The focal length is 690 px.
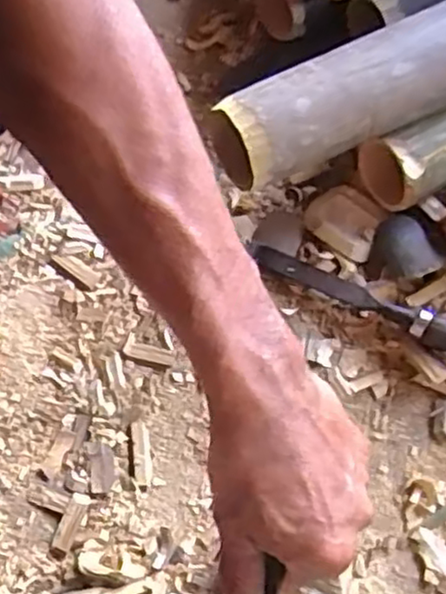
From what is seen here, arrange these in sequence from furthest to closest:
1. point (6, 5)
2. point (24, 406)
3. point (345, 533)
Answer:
point (24, 406)
point (345, 533)
point (6, 5)

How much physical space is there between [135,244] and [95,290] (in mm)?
239

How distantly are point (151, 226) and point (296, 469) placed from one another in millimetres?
137

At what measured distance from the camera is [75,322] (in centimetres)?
53.3

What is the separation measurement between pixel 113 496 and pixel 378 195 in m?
0.30

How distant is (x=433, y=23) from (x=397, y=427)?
0.28 m

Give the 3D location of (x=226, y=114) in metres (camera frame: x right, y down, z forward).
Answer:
(0.001, -0.118, 0.461)

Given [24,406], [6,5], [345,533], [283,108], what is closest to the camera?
[6,5]

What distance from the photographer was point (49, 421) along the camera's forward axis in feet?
1.66

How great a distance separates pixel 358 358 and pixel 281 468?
0.705 feet

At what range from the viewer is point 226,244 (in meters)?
0.32

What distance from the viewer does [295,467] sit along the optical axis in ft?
1.10

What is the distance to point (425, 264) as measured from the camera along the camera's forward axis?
537 millimetres

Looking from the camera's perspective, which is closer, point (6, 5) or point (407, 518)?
point (6, 5)

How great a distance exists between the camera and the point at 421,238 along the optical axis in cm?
54.4

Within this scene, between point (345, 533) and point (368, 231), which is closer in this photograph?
point (345, 533)

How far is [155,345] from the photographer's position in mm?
530

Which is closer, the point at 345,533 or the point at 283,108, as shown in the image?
the point at 345,533

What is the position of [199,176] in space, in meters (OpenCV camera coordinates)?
(-0.011, -0.053, 0.312)

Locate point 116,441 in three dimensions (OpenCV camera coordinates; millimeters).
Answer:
(-80, 109, 502)

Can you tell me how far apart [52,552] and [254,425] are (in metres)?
0.23

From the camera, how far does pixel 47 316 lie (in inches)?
21.05

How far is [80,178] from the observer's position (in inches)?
12.13
